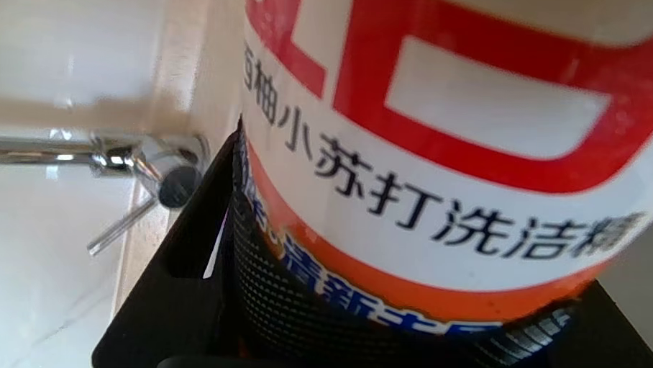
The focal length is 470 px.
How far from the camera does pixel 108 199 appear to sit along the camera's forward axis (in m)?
0.512

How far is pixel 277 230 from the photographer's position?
0.227 feet

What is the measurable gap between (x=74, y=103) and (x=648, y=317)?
0.550 meters

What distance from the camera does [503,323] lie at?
7.0 centimetres

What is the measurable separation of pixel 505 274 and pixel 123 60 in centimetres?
48.4

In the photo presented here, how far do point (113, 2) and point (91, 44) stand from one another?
0.045 m

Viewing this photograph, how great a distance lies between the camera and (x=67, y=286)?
0.524 m

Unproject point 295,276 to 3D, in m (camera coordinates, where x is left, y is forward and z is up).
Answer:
(0.005, 0.071, -0.014)

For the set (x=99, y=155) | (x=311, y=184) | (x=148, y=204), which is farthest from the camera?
(x=148, y=204)

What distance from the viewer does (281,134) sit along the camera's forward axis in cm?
6.1

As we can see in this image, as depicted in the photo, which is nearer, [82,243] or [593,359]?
[593,359]

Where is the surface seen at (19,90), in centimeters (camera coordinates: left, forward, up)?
(28.4, 41.6, 8.6)

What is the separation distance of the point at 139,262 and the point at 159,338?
1.728 feet

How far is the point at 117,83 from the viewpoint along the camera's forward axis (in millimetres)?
470

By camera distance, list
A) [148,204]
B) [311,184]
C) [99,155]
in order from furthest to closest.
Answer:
1. [148,204]
2. [99,155]
3. [311,184]

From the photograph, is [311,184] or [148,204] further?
[148,204]

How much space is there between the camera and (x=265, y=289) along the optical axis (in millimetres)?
77

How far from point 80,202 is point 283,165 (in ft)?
1.655

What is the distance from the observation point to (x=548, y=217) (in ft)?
0.182

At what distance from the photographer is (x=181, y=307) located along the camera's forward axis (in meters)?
0.079

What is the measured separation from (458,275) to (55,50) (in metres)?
0.472

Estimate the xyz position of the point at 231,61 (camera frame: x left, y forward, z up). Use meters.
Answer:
(0.095, 0.462, 0.123)

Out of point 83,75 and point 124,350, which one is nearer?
point 124,350
